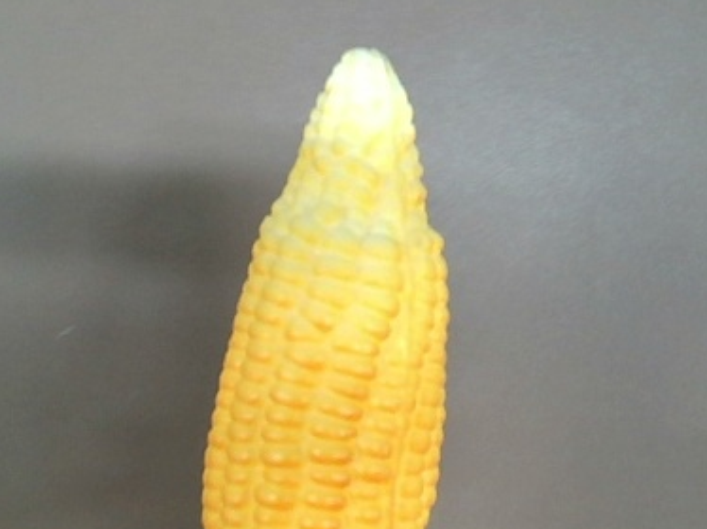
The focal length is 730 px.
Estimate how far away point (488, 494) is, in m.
0.280
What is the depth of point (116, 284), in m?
0.262
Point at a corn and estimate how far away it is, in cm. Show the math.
Pixel: (327, 418)
Endpoints: (215, 401), (441, 425)
Size in the image = √((441 − 215)² + (425 − 401)²) = 227 px
Real size ≈ 4.2 cm
Distance = focal length × real size / size in the image = 730 × 4.2 / 227 = 13.5 cm
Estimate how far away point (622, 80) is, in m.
0.252
